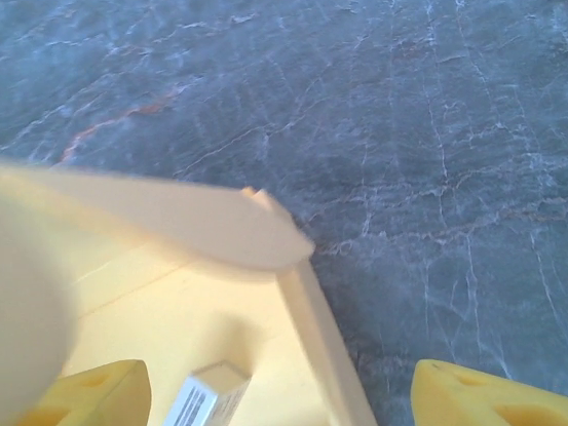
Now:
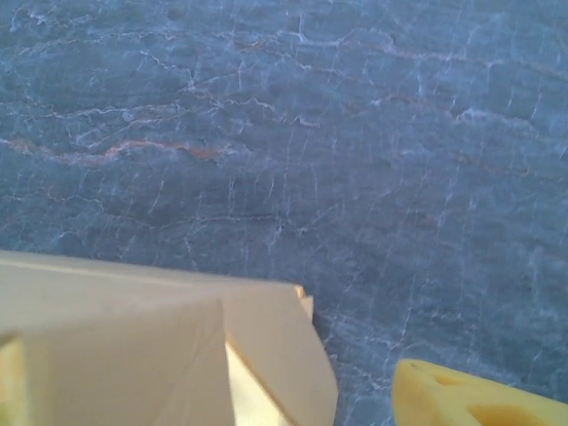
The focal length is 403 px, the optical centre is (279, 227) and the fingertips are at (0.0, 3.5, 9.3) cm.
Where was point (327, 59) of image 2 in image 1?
out of view
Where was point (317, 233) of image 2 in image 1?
[306, 120]
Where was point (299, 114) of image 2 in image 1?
[231, 14]
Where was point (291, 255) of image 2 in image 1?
[289, 157]
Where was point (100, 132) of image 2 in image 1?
[48, 142]
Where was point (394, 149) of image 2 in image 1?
out of view
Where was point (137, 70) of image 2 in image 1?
[53, 63]
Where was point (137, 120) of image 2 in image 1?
[77, 110]
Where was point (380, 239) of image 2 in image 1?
[374, 91]
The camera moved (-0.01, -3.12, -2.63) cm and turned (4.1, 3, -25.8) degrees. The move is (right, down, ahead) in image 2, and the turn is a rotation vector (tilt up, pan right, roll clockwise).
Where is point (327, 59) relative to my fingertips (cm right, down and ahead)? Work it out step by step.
In image 1: out of view, so can't triangulate
Depth ≈ 25.8 cm
Right of the camera = (x - centre x) × depth / focal length = (327 - 279) × 25.8 / 403 = 3.1 cm
Down from the camera = (y - centre y) × depth / focal length = (59 - 227) × 25.8 / 403 = -10.8 cm
Offset = (right, down, depth) - fingertips = (3.1, -10.8, 25.8) - (0.0, 3.5, 9.3) = (3.1, -14.3, 16.5) cm
Between the fingers? no
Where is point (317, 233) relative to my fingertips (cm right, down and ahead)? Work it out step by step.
In image 1: (306, 120)
Lens distortion: small
With the camera's turn undone = (306, 120) rotated by (-4.1, -3, 25.8) degrees = (322, 167)
Shift in y = 167 - 233 = -66 px
Pixels from centre = 167 - 227 = -60 px
Depth = (focal length × move down - pixels from centre × move ahead) / shift = (403 × (-3.12) - (-60) × (-2.63)) / (-66) = (-1257.36 - 157.8) / (-66) = -1415.16 / (-66) = 21.4 cm
Right of the camera = (x - centre x) × depth / focal length = (317 - 279) × 21.4 / 403 = 2.0 cm
Down from the camera = (y - centre y) × depth / focal length = (233 - 227) × 21.4 / 403 = 0.3 cm
Offset = (right, down, depth) - fingertips = (2.0, 0.3, 21.4) - (0.0, 3.5, 9.3) = (2.0, -3.2, 12.1) cm
Between the fingers? no
